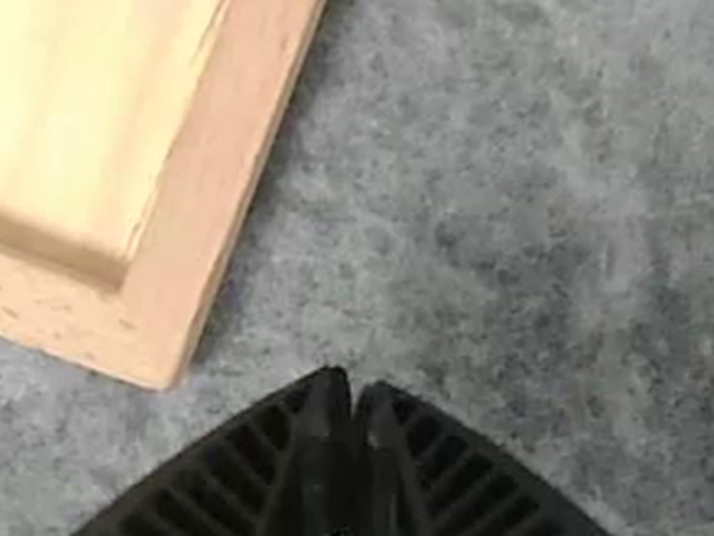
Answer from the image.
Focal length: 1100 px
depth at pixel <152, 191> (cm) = 13.9
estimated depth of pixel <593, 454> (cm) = 14.5
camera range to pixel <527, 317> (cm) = 14.3
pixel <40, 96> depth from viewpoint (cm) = 13.9
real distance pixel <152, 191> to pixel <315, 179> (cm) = 2.1
